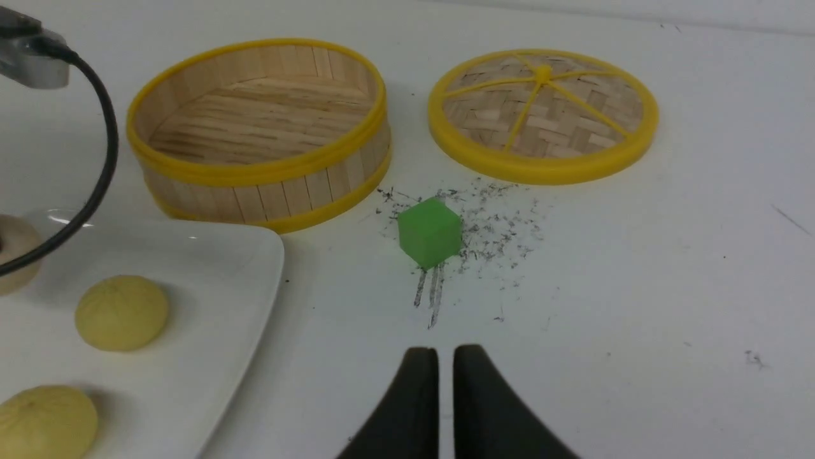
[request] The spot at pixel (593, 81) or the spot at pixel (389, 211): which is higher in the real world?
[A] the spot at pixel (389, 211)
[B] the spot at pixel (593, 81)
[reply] B
